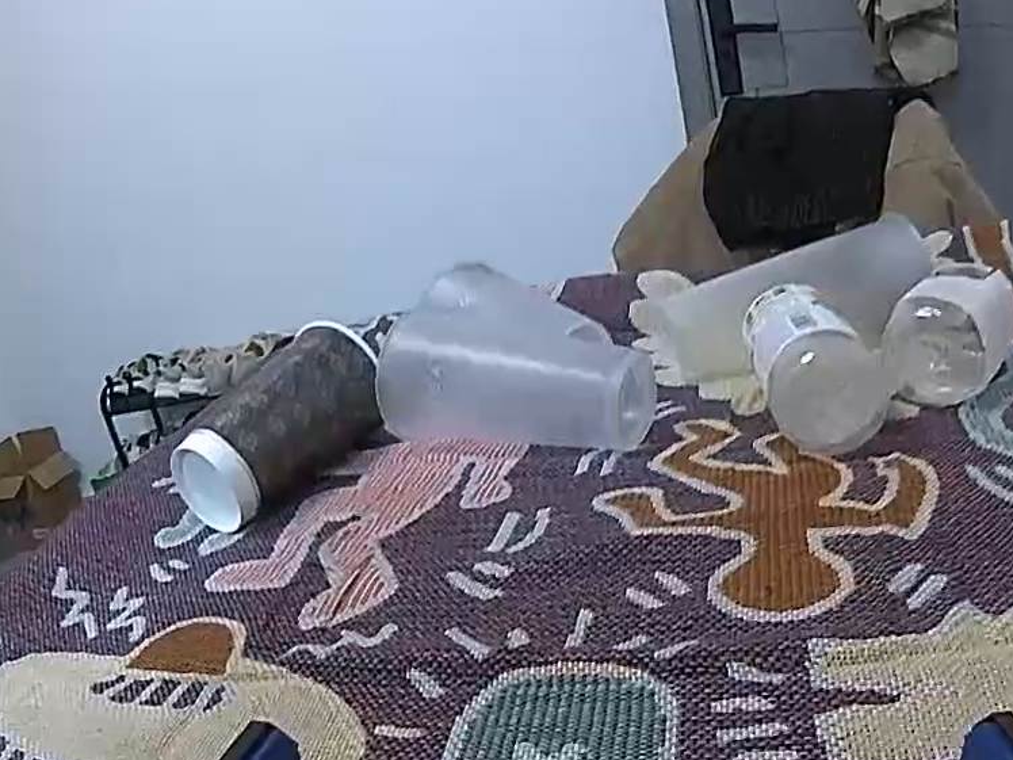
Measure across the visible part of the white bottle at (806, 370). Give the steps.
True size ≈ 5.5 cm
Edge pixels: (766, 391), (863, 343)
Size in the image = √((863 − 766)² + (391 − 343)²) = 108 px
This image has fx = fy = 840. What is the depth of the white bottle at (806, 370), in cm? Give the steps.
Distance = focal length × true size / size in the image = 840 × 5.5 / 108 = 42.8 cm
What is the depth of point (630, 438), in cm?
46.3
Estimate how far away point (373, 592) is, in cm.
36.8
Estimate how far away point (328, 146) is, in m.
1.828
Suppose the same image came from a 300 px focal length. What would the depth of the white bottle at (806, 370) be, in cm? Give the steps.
Distance = focal length × true size / size in the image = 300 × 5.5 / 108 = 15.3 cm
